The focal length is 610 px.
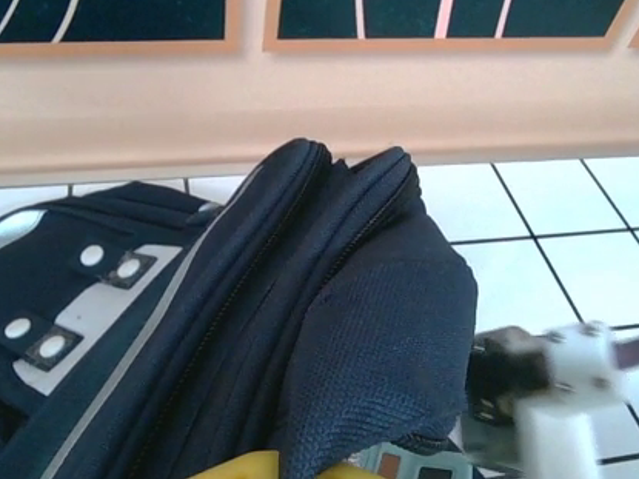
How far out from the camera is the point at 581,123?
660 millimetres

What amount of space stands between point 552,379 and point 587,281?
1.296 ft

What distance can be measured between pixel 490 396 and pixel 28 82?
452 millimetres

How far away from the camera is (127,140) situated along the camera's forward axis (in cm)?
54.6

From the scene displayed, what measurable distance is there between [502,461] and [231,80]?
1.392ft

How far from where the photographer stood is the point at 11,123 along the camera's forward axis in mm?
506

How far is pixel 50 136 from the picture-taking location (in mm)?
524

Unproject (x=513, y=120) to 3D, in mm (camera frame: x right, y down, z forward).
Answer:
(196, -120, 636)

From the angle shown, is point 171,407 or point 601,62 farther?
point 601,62

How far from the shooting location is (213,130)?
0.56 m

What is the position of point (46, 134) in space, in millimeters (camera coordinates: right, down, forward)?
(-239, -92, 522)

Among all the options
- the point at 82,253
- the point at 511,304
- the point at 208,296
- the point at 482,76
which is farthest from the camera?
the point at 482,76

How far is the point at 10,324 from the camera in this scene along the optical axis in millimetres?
325

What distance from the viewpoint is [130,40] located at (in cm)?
47.7

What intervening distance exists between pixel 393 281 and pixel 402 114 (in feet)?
1.69

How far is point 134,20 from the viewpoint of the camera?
46.7 centimetres

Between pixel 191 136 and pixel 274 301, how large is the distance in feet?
1.54

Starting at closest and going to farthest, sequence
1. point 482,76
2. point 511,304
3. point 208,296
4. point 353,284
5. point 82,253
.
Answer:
1. point 353,284
2. point 208,296
3. point 82,253
4. point 511,304
5. point 482,76

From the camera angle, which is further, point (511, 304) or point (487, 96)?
point (487, 96)

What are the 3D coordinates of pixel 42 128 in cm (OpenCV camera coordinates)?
(-24.0, -9.6, 51.6)

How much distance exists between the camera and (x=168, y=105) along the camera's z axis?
0.53m

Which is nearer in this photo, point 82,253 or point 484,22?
point 82,253

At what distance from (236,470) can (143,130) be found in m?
0.50
